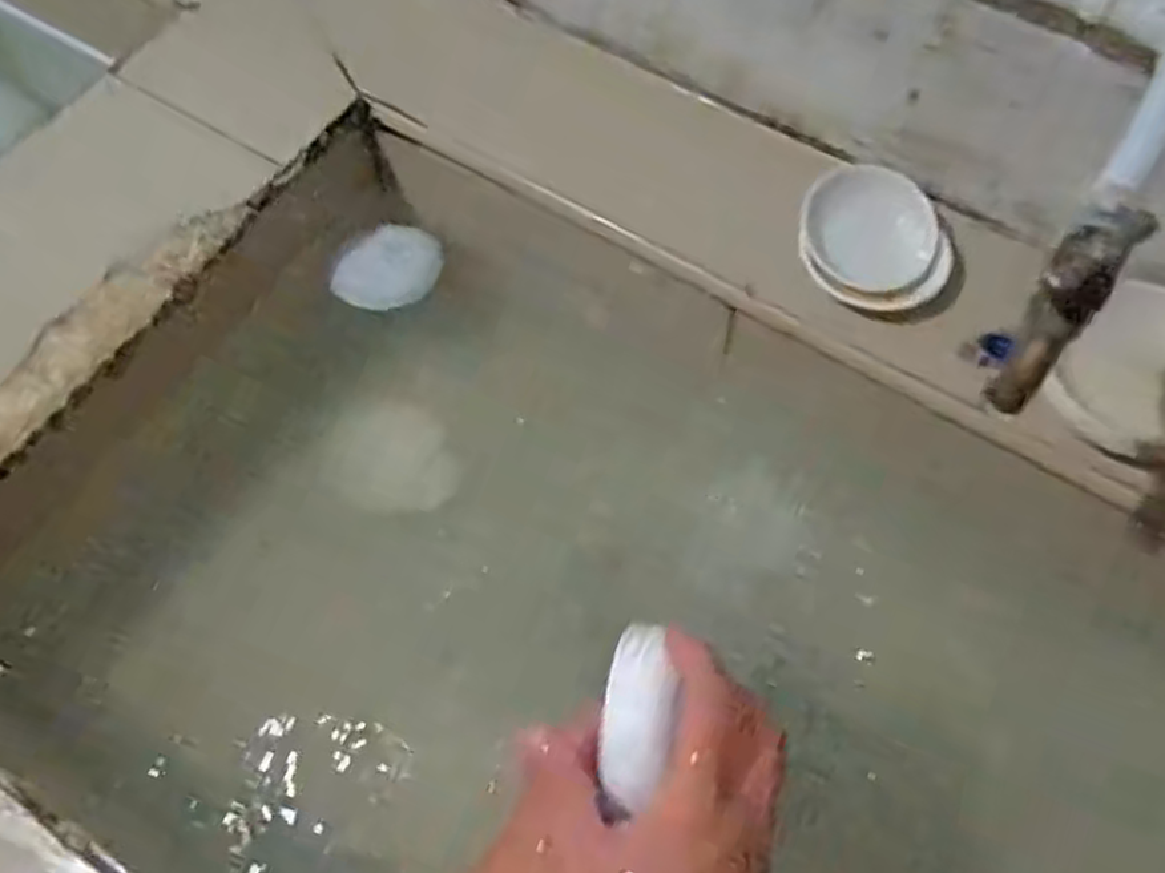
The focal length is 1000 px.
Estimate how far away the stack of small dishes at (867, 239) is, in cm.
63.2
